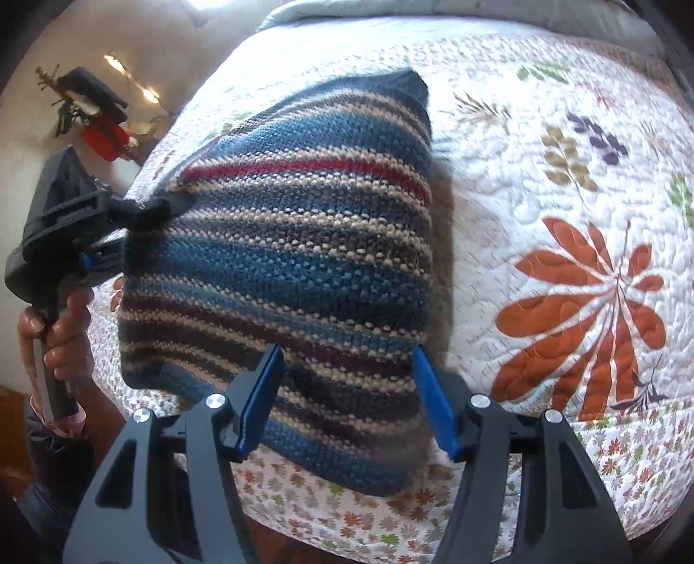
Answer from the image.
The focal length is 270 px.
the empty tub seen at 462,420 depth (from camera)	empty tub not found
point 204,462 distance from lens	5 cm
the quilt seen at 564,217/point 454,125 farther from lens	point 454,125
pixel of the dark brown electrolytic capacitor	dark brown electrolytic capacitor not found
